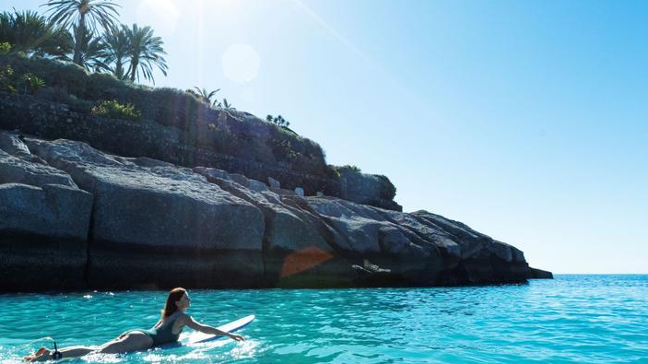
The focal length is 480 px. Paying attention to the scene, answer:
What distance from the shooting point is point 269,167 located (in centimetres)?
2809

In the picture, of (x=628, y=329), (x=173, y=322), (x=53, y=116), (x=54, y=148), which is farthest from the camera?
(x=53, y=116)

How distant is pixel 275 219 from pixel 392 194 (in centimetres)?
2074

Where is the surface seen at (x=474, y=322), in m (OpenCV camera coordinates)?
(3.30, 3.14, 11.33)

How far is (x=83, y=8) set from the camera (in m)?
37.6

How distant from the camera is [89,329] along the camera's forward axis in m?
8.09

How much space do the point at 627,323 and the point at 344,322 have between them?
7.07m

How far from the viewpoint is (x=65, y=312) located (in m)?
9.53

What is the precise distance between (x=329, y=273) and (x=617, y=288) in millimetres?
27099

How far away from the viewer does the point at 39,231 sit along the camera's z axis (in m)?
11.9

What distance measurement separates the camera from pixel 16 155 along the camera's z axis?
13.7 metres

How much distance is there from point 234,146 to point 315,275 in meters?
12.5

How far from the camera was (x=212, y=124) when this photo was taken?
2766 centimetres

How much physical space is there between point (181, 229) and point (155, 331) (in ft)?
25.3

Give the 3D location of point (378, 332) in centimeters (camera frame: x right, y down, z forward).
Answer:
(96, 279, 918)

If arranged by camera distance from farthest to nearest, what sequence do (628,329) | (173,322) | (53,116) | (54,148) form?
(53,116)
(54,148)
(628,329)
(173,322)

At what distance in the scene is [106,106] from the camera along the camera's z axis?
22.5 m

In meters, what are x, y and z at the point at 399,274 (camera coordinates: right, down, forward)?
(3.15, 3.96, 21.35)

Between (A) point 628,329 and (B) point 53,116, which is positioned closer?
(A) point 628,329

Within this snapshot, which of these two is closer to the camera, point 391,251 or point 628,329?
point 628,329

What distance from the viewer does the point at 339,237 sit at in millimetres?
18976

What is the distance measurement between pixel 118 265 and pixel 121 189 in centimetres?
223

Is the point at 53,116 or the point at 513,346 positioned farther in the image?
the point at 53,116
